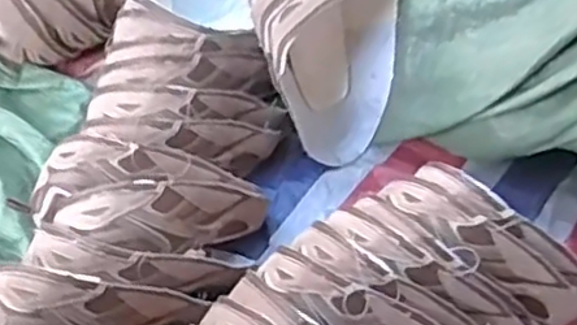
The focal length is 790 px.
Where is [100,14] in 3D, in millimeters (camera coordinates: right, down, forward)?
(-242, -190, 1011)

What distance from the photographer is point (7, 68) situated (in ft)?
3.419

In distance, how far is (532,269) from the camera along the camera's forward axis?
0.796m

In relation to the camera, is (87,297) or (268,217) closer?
(87,297)

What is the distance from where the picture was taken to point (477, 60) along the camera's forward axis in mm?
910

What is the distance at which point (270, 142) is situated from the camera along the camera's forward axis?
956 mm

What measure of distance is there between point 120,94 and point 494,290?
1.485 feet

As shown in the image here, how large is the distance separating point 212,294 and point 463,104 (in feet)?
1.159

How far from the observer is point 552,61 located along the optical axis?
0.846 metres

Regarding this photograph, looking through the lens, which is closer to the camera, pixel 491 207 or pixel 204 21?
pixel 491 207

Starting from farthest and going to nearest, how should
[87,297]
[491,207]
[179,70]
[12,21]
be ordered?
[12,21] → [179,70] → [491,207] → [87,297]

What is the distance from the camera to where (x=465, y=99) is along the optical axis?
2.965 feet

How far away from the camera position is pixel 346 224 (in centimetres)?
81.7

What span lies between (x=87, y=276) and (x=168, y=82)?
0.864 ft

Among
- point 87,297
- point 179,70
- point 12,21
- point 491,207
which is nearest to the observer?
point 87,297

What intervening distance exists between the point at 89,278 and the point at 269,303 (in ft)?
0.578

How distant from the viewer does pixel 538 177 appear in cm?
101.1

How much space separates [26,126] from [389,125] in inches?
17.84

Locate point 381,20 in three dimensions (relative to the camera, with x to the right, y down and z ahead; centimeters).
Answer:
(11.2, -17.2, 97.0)

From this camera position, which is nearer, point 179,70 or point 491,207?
point 491,207

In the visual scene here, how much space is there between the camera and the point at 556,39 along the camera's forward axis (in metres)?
0.852

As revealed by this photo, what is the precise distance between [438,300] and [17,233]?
0.480 m

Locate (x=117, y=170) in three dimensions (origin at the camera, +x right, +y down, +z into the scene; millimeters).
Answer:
(-176, 9, 800)
